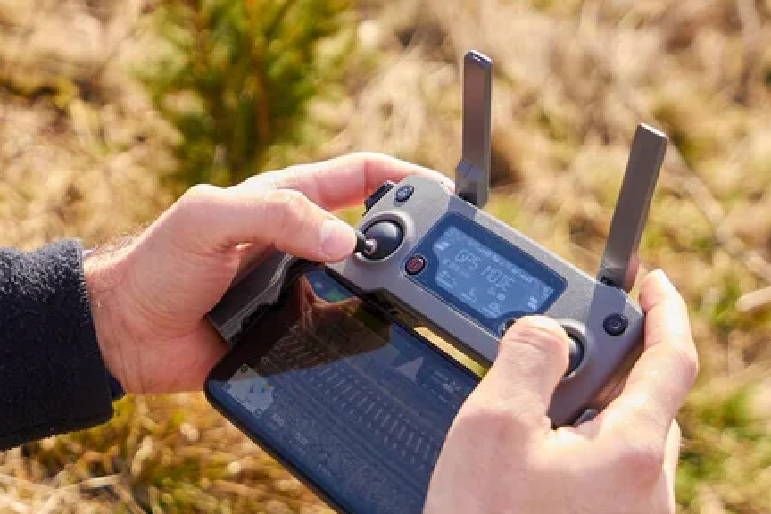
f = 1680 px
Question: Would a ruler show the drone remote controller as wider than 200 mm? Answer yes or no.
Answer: no

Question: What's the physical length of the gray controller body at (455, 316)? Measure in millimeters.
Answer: 161

